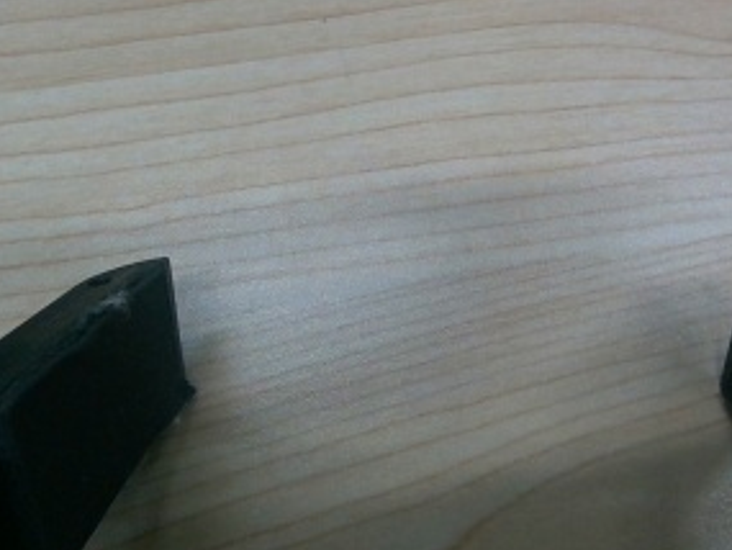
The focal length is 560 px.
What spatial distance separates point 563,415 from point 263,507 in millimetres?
53

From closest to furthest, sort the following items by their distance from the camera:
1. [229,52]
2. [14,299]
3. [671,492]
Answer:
[671,492] < [14,299] < [229,52]

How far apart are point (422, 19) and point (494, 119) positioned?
0.109ft

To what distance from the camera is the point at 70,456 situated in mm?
64

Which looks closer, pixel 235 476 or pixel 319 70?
pixel 235 476

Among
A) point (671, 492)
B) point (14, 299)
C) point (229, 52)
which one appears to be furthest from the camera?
point (229, 52)

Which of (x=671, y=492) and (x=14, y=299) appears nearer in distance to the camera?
(x=671, y=492)

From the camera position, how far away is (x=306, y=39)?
0.429ft

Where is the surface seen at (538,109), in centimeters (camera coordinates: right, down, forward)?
(3.8, -3.6, 11.9)

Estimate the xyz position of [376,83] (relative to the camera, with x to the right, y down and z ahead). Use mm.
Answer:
(2, -43, 125)

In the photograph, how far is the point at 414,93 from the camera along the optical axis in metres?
0.12

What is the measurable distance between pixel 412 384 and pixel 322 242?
33 millimetres

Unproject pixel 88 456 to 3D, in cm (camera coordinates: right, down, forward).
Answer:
(-3.2, 2.1, 6.7)

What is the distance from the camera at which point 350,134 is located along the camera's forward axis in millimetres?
120

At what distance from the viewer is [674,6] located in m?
0.13

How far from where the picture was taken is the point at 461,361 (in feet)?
0.33

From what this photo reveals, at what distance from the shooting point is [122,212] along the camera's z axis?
116 mm

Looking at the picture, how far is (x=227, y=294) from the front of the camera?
0.11 m

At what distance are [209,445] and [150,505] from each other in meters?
0.01

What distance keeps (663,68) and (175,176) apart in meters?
0.11

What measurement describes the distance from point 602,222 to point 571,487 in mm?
51

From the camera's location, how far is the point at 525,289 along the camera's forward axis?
0.342ft
